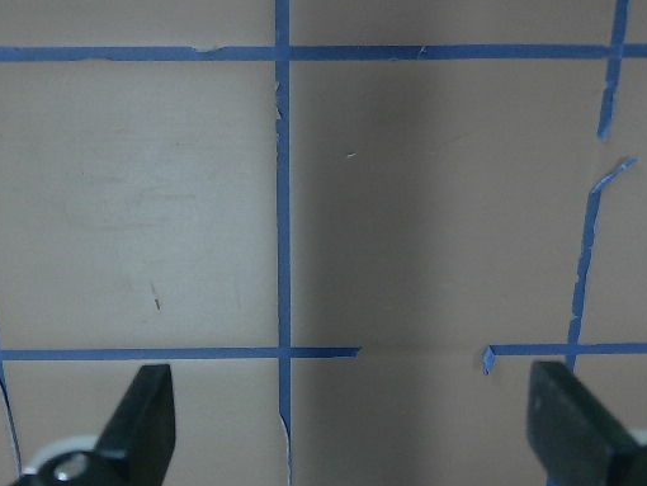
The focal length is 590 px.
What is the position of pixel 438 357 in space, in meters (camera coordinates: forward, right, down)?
(0.498, 0.095, 0.095)

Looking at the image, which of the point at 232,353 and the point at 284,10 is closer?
the point at 284,10

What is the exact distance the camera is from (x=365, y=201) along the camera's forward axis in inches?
17.83

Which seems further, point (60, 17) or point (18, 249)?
point (18, 249)

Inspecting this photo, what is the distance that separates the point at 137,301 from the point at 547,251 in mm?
327

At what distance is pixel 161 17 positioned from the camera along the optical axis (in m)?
0.405

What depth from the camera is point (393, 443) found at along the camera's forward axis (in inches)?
20.59

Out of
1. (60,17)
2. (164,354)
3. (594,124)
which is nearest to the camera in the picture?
(60,17)

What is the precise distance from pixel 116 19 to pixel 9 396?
1.055 feet

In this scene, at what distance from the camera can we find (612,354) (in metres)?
0.503

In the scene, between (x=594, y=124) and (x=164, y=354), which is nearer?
(x=594, y=124)

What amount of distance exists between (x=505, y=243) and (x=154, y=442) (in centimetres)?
38.7

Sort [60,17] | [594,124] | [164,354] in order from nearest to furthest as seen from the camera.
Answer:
[60,17], [594,124], [164,354]

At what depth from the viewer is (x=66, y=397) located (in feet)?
1.629

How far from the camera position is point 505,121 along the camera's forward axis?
43.8 centimetres

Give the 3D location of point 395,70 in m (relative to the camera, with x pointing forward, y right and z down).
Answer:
(0.423, 0.051, -0.123)

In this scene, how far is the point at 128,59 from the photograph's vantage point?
41.3cm

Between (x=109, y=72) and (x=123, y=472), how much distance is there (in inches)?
14.40

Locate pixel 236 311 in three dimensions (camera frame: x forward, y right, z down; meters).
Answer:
(0.477, -0.070, 0.055)

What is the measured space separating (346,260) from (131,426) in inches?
14.11

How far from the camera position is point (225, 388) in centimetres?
49.9

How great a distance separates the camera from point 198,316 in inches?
18.80

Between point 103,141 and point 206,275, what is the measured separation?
0.127 metres
